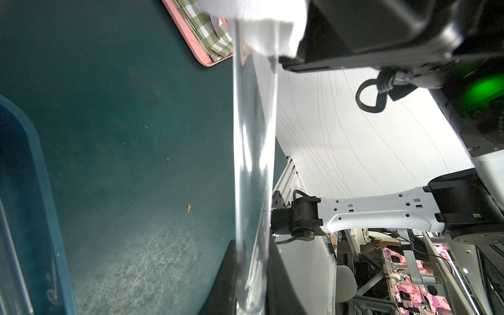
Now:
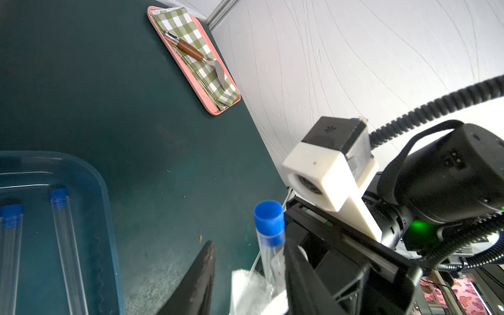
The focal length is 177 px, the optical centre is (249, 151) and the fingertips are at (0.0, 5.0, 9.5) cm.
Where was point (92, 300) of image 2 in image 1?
[36, 285]
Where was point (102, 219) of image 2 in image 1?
[34, 179]
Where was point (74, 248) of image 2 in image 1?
[3, 221]
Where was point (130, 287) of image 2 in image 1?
[95, 265]
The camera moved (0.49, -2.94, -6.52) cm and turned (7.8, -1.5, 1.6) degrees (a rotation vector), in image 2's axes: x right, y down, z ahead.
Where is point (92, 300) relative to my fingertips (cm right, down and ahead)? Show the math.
In image 1: (36, 285)
Lens distortion: small
Without the rotation = (36, 285) rotated by (-7.8, 1.5, -1.6) degrees = (26, 329)
Parallax in x = 26 - 92 = -66 px
Pixels from centre = 26 - 249 = -223 px
Depth = (focal length × move right - pixels from centre × move ahead) / parallax = (177 × 0.49 - (-223) × (-6.52)) / (-66) = (86.73 - 1453.96) / (-66) = -1367.23 / (-66) = 20.7 cm
Right of the camera ≈ -18.4 cm
Down from the camera ≈ 16.4 cm
Offset = (right, down, depth) - fingertips = (-18.4, 16.4, 20.7) - (0.0, 5.0, 9.5) = (-18.4, 11.4, 11.2) cm
If I closed now, would that point be between the fingertips? no
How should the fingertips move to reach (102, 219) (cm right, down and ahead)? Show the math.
In image 1: (34, 179)
Lens distortion: small
Without the rotation = (34, 179) rotated by (-7.8, 1.5, -1.6) degrees = (39, 209)
Parallax in x = 39 - 102 = -63 px
Pixels from centre = 39 - 249 = -210 px
Depth = (focal length × move right - pixels from centre × move ahead) / parallax = (177 × 0.49 - (-210) × (-6.52)) / (-63) = (86.73 - 1369.2) / (-63) = -1282.47 / (-63) = 20.4 cm
Right of the camera ≈ -17.0 cm
Down from the camera ≈ 7.3 cm
Offset = (right, down, depth) - fingertips = (-17.0, 7.3, 20.4) - (0.0, 5.0, 9.5) = (-17.0, 2.3, 10.9) cm
If I closed now, would that point be between the fingertips? no
